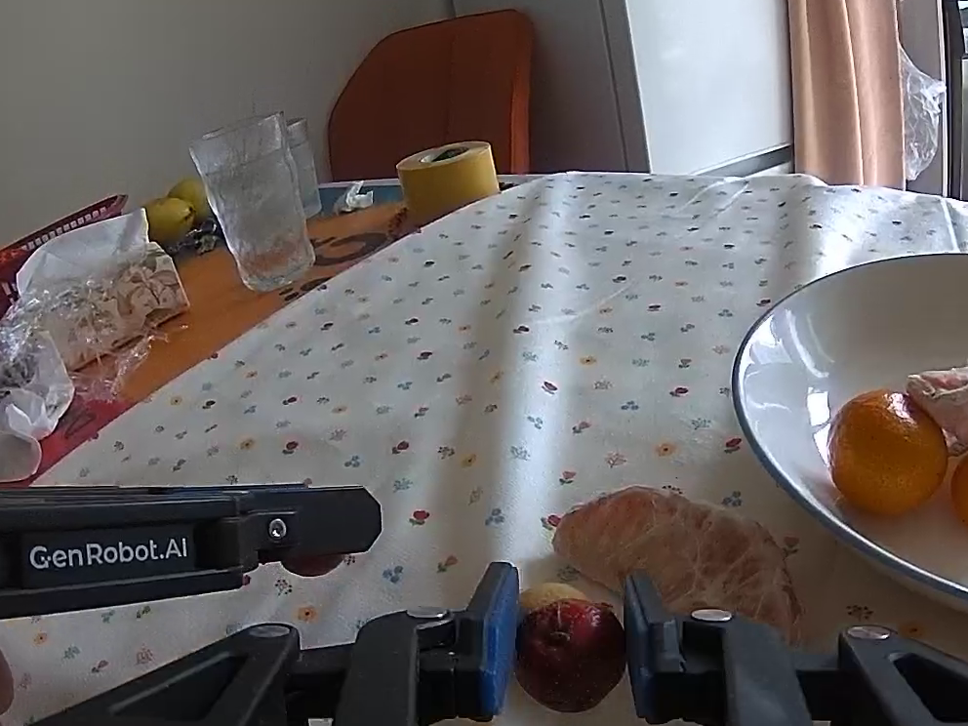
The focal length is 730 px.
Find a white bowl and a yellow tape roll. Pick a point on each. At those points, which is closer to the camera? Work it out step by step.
White bowl: at (860, 329), depth ~ 28.1 cm
Yellow tape roll: at (443, 179), depth ~ 55.4 cm
Compare the depths: 28.1 < 55.4
Closer to the camera: white bowl
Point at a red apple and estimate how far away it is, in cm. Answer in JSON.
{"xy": [567, 641], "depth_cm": 11.4}
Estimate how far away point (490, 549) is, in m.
0.24
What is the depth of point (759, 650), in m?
0.09
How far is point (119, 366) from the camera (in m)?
0.42
